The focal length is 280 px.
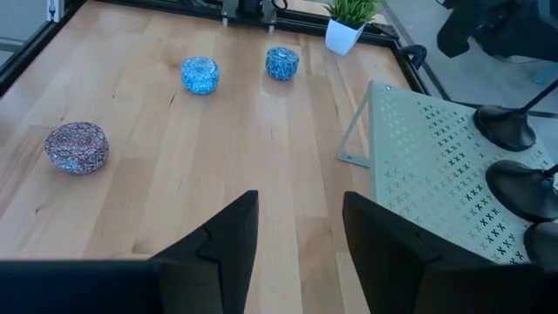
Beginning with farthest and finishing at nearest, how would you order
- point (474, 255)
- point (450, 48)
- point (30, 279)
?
point (450, 48)
point (474, 255)
point (30, 279)

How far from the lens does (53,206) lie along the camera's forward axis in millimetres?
321

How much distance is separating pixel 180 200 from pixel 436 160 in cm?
29.6

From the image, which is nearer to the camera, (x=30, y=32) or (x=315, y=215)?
(x=315, y=215)

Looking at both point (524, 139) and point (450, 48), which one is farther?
point (524, 139)

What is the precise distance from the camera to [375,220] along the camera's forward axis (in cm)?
7.9

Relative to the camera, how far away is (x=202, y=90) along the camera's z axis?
0.470 m

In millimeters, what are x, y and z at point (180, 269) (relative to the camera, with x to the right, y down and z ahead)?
(-14, 16, 40)

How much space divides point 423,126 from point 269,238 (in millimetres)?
221

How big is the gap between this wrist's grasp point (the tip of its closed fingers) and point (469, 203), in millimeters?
224

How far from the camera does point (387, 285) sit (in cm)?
7.3

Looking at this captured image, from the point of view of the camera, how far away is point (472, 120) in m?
0.340

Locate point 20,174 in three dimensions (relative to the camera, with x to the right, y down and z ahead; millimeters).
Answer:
(-310, 23, 338)

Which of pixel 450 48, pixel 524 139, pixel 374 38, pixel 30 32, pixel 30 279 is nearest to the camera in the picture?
pixel 30 279

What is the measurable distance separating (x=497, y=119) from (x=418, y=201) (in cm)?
17.0

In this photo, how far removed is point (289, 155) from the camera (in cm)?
43.4

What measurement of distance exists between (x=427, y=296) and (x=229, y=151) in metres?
0.376

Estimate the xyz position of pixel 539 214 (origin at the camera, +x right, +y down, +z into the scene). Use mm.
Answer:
(237, 54, 254)

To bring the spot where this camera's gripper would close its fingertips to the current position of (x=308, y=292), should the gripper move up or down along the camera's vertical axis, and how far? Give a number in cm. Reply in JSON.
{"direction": "down", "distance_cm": 13.5}

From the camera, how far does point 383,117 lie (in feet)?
1.024

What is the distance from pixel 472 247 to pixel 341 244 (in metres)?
0.156

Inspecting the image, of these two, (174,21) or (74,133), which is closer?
(74,133)

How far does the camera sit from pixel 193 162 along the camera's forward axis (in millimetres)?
394

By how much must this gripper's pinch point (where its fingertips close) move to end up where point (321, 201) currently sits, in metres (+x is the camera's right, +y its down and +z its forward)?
(0.050, 0.046, 0.284)

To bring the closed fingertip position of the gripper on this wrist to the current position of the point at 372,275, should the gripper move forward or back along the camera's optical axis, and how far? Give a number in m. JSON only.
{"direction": "back", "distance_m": 0.027}

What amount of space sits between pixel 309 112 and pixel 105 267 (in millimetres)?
487

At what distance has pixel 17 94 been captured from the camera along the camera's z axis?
413mm
